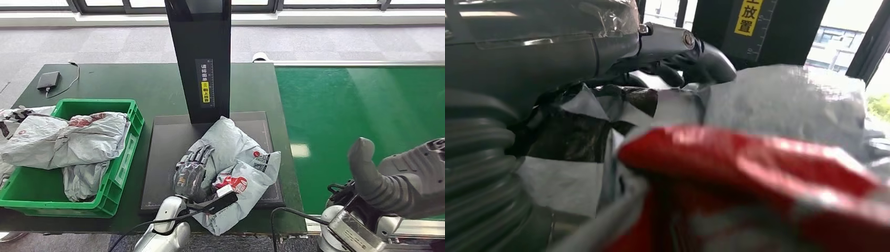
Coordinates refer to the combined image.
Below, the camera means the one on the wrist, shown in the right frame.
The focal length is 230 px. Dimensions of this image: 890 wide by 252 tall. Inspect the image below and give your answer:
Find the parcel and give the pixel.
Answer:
(781, 100)

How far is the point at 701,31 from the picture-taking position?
0.282 m

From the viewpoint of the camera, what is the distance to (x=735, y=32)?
264mm
